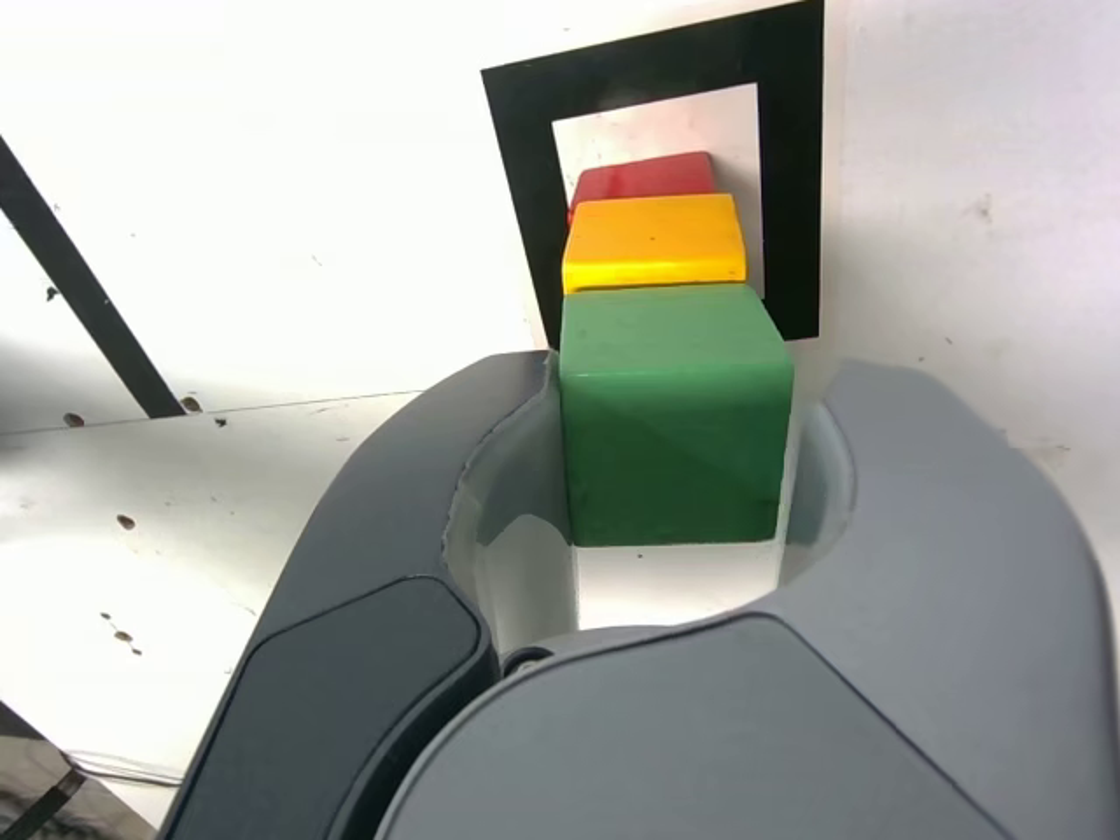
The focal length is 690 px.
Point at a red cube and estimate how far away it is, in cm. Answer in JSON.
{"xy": [646, 175], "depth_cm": 20.3}
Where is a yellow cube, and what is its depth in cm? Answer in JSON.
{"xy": [651, 242], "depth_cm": 15.1}
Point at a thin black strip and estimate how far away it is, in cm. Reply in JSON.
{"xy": [70, 282], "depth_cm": 26.8}
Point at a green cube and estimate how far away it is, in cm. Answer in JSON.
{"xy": [674, 412], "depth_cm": 11.3}
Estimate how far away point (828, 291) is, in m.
0.233
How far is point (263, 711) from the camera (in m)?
0.064
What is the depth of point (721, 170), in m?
0.213
